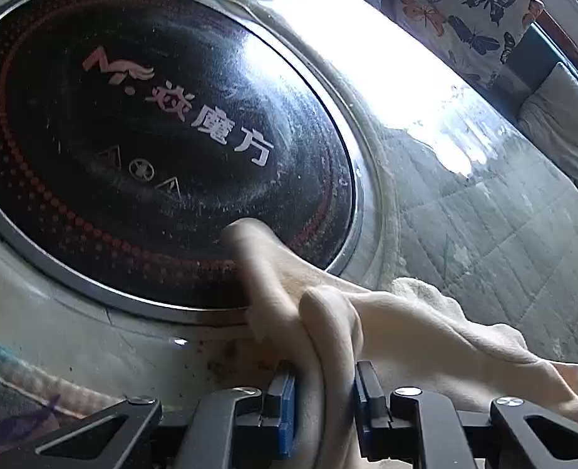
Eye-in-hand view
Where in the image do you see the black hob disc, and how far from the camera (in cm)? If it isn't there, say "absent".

(148, 145), 20.8 centimeters

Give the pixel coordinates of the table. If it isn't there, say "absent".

(498, 220)

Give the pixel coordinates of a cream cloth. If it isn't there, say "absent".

(386, 320)

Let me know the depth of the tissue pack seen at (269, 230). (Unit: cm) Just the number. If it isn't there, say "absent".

absent

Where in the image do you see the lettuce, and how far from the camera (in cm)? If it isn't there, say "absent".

absent

